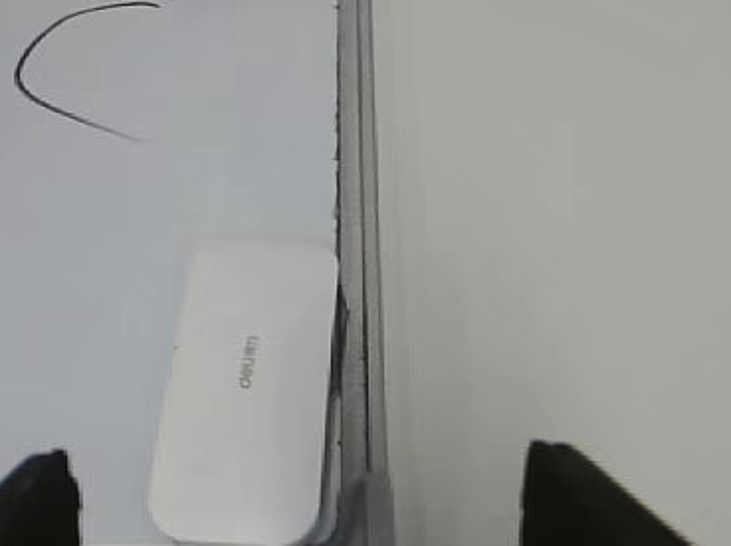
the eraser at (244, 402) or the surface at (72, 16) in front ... eraser at (244, 402)
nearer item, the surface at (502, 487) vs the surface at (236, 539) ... surface at (236, 539)
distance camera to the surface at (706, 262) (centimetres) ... 43.3
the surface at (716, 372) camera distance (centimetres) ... 39.8
